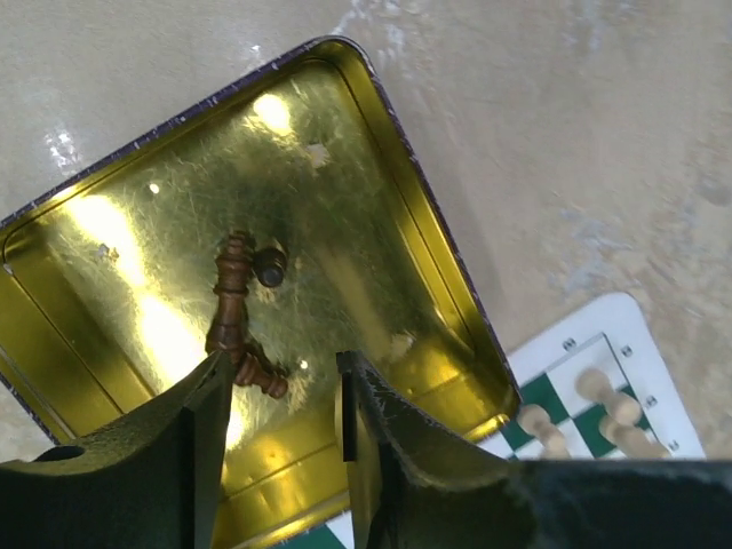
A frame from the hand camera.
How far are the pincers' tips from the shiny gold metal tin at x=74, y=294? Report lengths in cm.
The gap is 12.8 cm.
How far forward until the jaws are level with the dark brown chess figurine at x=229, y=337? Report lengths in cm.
4.7 cm or so.
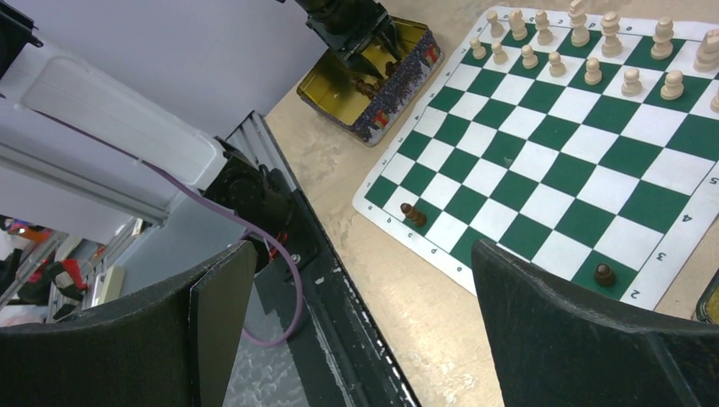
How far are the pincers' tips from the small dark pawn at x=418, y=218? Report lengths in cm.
The gap is 27.6 cm.
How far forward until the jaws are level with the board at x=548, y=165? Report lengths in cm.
18.5 cm or so.
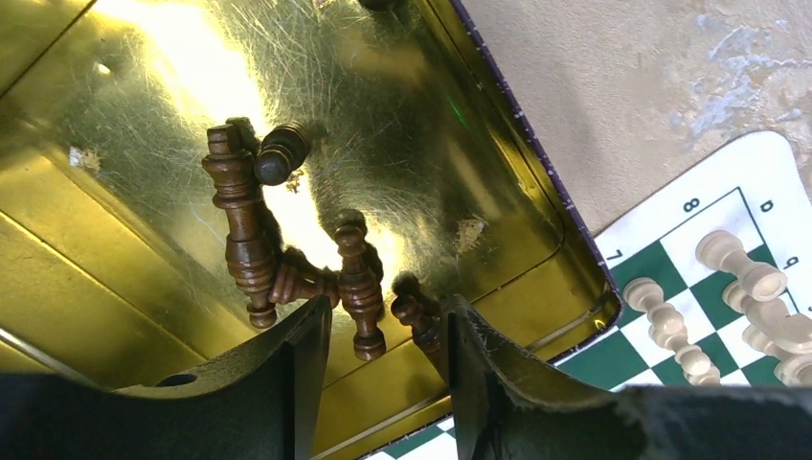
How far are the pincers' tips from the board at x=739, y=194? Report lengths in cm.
The gap is 15.3 cm.
